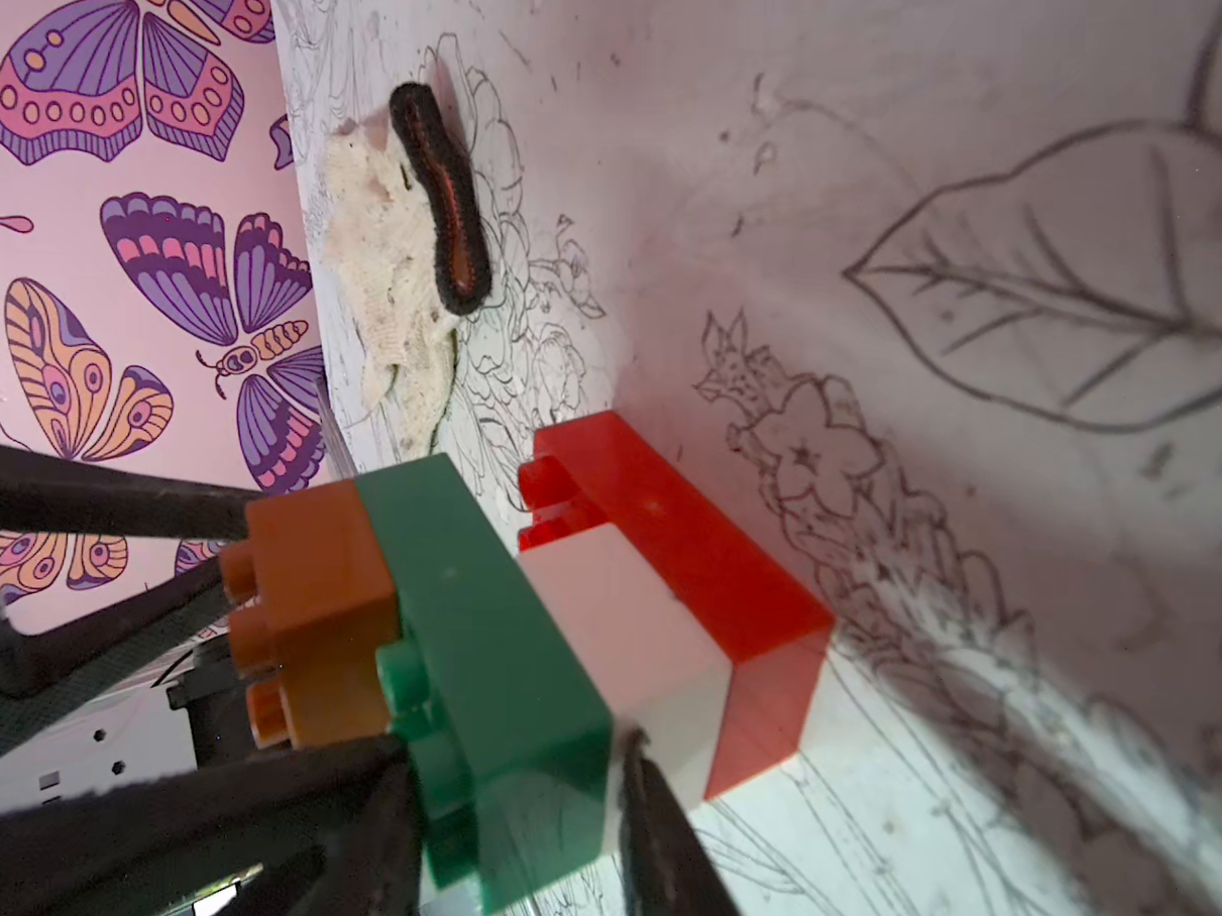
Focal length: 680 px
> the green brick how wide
About 2.6 cm
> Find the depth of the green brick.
About 8.8 cm
